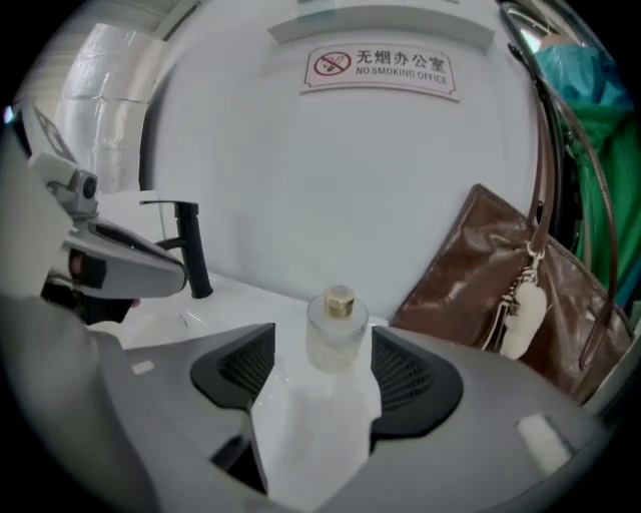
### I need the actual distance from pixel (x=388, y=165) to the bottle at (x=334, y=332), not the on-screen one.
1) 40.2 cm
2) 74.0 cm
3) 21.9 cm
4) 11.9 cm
3)

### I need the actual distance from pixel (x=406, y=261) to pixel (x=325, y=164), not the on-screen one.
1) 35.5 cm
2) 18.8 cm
2)

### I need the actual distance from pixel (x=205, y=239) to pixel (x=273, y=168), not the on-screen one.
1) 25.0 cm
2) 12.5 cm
1)

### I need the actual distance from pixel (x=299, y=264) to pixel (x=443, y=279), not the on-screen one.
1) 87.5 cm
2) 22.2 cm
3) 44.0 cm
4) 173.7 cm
2)

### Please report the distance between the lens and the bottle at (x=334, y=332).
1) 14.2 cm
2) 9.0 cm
1)

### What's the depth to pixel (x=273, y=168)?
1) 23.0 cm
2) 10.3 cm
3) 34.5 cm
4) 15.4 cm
1)

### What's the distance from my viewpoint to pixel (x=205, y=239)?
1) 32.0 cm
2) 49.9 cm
1)

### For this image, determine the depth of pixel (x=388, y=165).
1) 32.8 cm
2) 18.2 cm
2)

